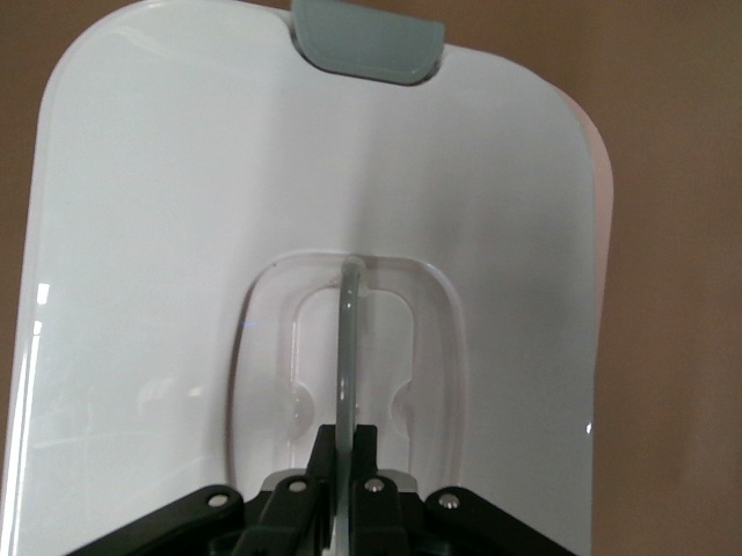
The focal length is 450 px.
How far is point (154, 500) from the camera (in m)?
0.18
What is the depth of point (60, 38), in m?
0.29
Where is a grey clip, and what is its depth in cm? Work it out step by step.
Position in the image: (349, 39)
Edge pixels: (294, 28), (439, 57)
Size in the image = sqrt((439 - 294)**2 + (57 - 28)**2) = 148 px
Physical size ~ 6.8 cm
Distance = focal length * physical size / size in the image = 450 * 6.8 / 148 = 20.7 cm
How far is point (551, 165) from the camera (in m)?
0.22
